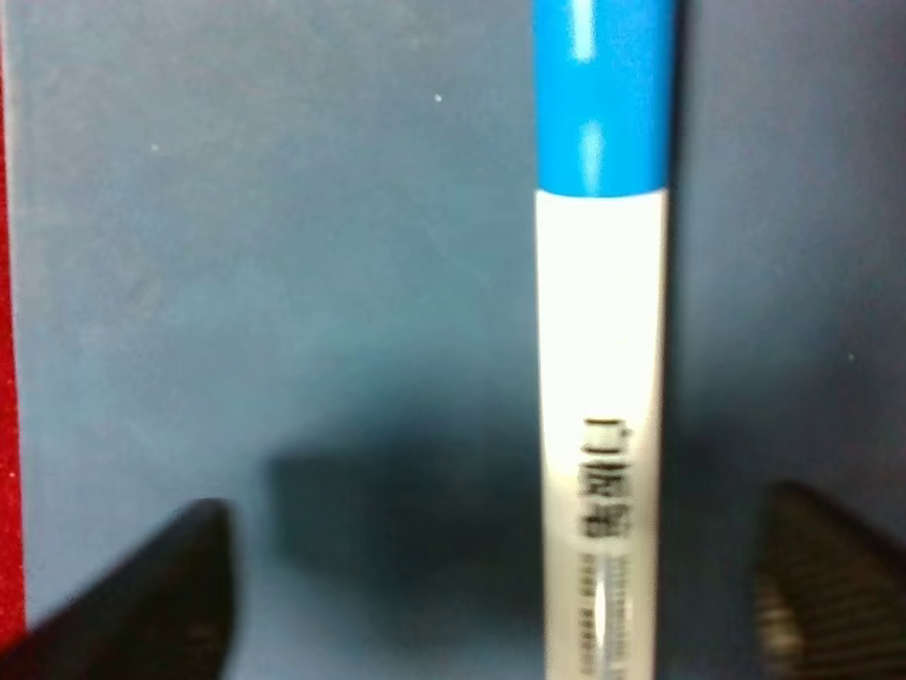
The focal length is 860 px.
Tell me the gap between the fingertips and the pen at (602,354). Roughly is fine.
The fingertips are 4 cm from the pen at (602,354).

